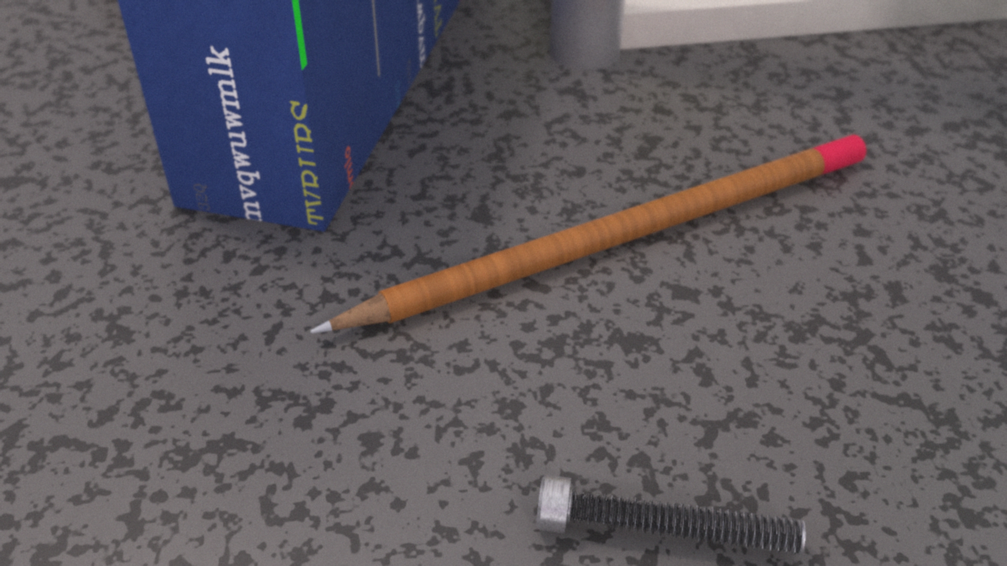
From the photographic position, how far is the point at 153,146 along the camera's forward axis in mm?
248

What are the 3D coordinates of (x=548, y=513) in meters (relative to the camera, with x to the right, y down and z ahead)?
(0.007, 0.038, 0.160)

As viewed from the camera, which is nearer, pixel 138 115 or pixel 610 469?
pixel 610 469

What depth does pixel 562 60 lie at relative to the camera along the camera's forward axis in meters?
0.281

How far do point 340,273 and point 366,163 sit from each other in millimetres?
41

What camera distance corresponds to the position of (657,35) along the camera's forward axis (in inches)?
11.36

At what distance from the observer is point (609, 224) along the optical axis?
217mm

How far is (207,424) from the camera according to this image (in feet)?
0.596

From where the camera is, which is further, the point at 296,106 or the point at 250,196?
the point at 250,196

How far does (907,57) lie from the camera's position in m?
0.288

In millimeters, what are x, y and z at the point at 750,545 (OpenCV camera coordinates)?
(41, 43, 160)

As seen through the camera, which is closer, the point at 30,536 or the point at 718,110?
the point at 30,536

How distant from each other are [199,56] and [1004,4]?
248 millimetres

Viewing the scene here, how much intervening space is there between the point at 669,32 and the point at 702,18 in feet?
0.034

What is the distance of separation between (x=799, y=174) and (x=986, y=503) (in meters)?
0.093

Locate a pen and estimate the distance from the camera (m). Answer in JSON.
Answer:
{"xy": [595, 236], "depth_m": 0.215}

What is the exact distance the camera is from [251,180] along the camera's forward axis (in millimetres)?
218

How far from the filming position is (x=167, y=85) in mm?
205
